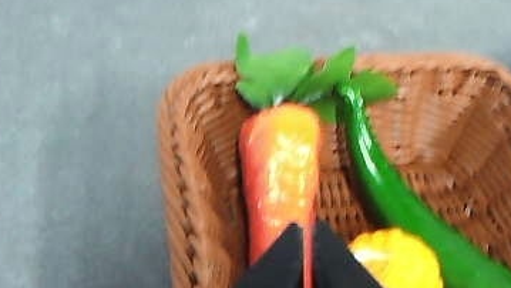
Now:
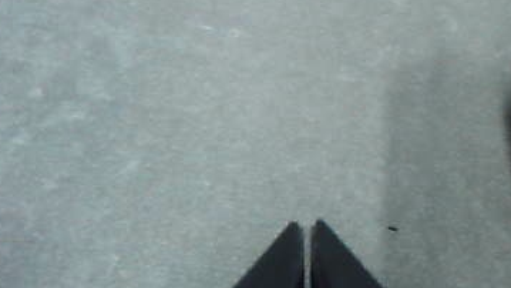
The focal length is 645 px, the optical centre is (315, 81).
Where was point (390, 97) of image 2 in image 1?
[46, 150]
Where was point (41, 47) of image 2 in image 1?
out of view
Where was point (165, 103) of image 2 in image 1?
out of view
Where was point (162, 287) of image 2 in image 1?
out of view
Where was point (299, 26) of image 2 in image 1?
out of view
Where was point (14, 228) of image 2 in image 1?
out of view
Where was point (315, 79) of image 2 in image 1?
out of view
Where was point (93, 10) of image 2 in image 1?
out of view
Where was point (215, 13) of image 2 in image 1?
out of view
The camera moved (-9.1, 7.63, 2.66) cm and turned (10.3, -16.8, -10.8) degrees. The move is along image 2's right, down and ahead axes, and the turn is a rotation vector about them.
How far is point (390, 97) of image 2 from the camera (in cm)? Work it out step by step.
Same point in image 1: (46, 150)
Lens distortion: small
Corrected for the turn = (46, 150) rotated by (-10.3, 16.8, 10.8) degrees = (226, 228)
Disparity in x = 226 - 390 = -164 px
Pixels from centre = 226 - 315 = -89 px
Depth = (focal length * move right - pixels from centre * move ahead) / disparity = (645 * (-9.1) - (-89) * 2.66) / (-164) = (-5869.5 - (-236.74)) / (-164) = -5632.76 / (-164) = 34.3 cm
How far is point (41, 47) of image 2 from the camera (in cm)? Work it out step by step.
Same point in image 1: out of view, so can't triangulate
Depth by eye ≈ 34.6 cm
